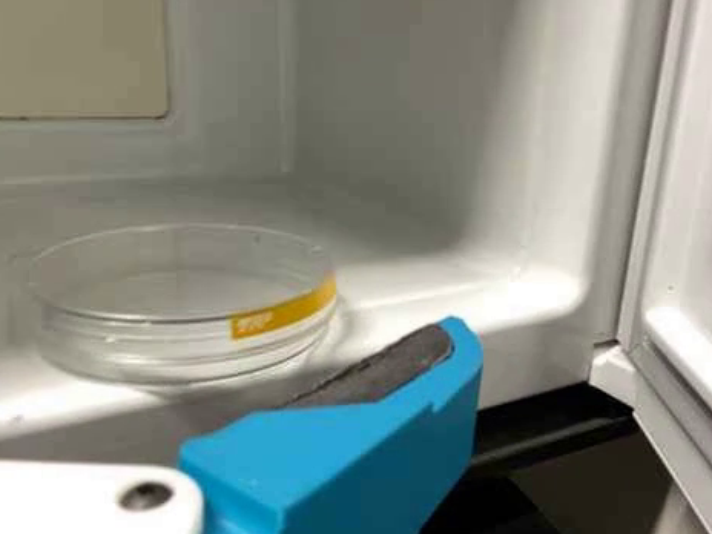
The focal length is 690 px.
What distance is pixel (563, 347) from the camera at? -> 0.242 meters
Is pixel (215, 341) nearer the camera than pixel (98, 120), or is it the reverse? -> Pixel (215, 341)
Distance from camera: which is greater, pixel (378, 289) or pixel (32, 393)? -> Pixel (378, 289)
